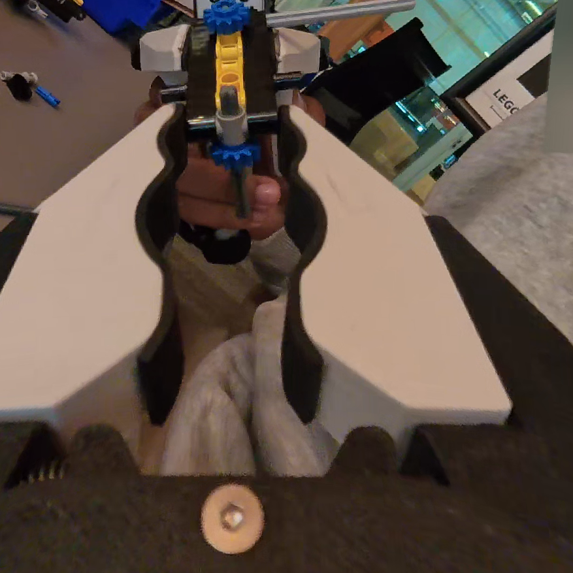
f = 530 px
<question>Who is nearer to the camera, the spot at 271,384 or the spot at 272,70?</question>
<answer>spot at 272,70</answer>
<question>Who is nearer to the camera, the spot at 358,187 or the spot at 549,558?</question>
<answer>spot at 549,558</answer>
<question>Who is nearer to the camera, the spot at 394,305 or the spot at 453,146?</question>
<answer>spot at 394,305</answer>
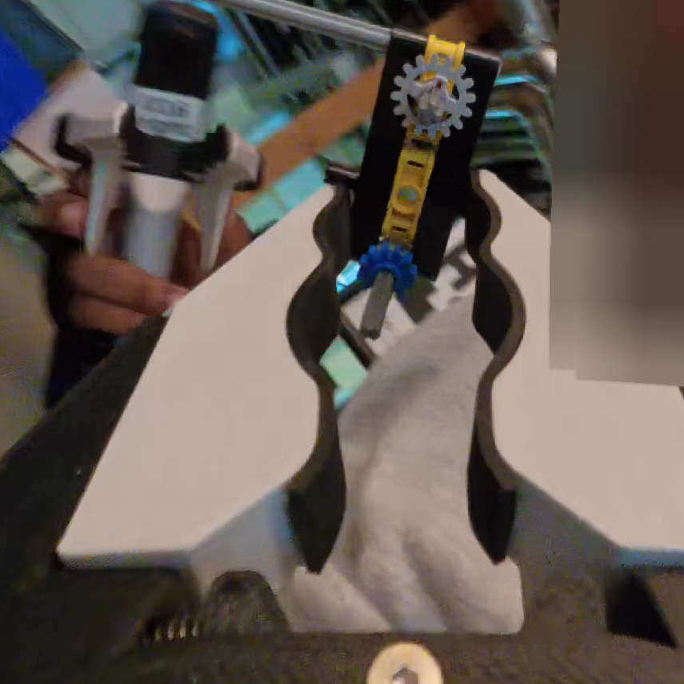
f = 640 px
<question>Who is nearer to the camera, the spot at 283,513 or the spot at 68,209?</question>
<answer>spot at 283,513</answer>
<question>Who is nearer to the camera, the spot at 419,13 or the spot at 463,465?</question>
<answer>spot at 463,465</answer>
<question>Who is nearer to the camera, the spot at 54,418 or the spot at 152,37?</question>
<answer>spot at 54,418</answer>
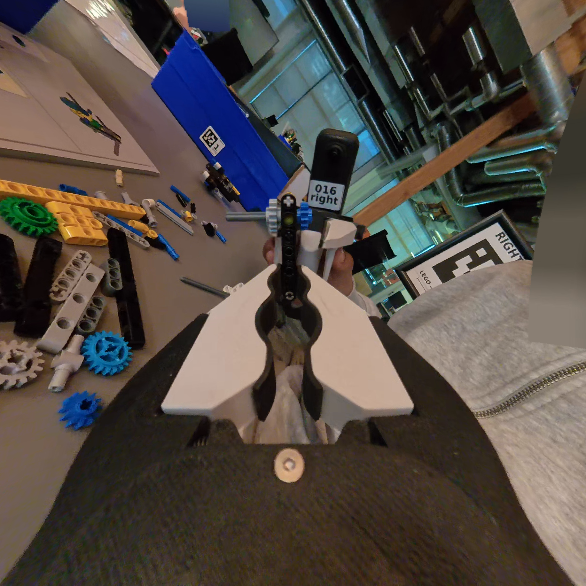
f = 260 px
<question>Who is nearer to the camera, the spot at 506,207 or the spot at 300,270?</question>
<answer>spot at 300,270</answer>
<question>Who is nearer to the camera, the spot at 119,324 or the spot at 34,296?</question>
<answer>spot at 34,296</answer>
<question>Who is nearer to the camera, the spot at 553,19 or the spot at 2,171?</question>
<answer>spot at 2,171</answer>
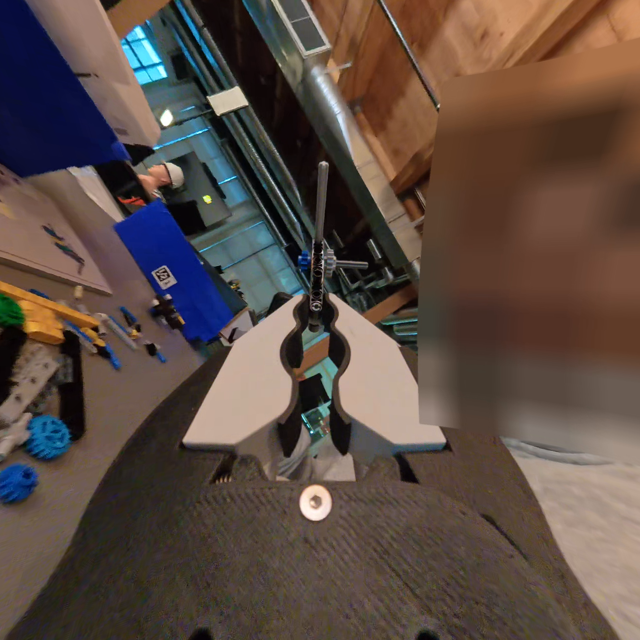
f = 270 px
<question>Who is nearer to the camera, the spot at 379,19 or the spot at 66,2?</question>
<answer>spot at 66,2</answer>
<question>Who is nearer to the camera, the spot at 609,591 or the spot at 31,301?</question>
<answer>spot at 609,591</answer>
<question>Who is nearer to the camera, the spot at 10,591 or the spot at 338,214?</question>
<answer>spot at 10,591</answer>
